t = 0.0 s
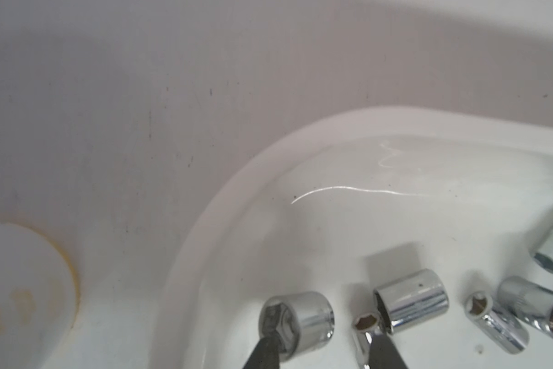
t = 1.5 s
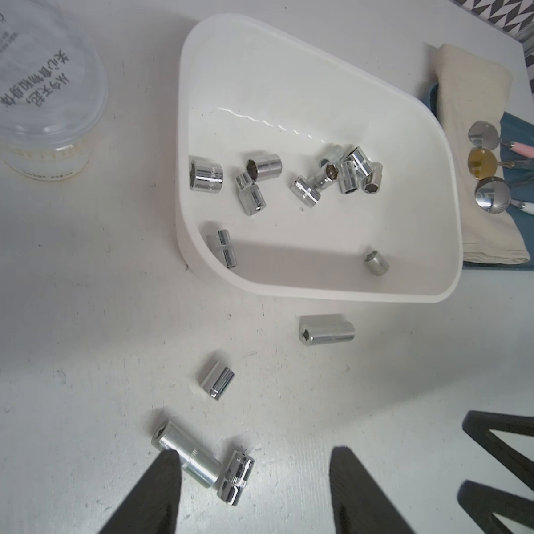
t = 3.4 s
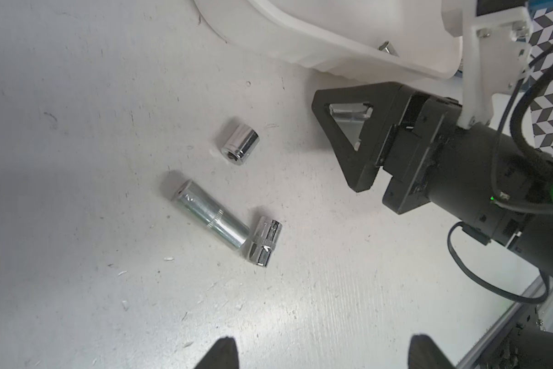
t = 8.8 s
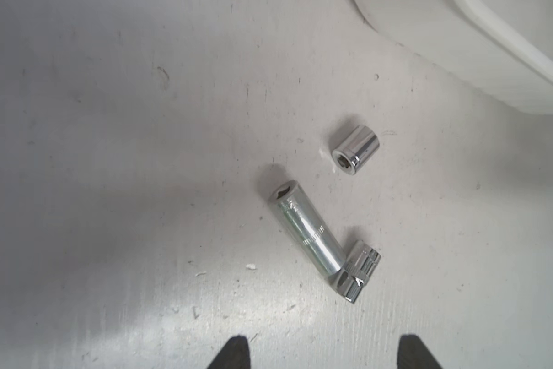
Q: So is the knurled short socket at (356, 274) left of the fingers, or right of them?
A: right
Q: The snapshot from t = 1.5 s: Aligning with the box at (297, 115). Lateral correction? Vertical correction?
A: right 5.6 centimeters / up 9.2 centimeters
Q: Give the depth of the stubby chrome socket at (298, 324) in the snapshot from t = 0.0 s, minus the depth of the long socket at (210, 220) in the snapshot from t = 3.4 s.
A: -8.4 centimeters
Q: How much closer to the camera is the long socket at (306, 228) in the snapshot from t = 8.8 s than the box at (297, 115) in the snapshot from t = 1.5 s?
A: 12.0 centimeters
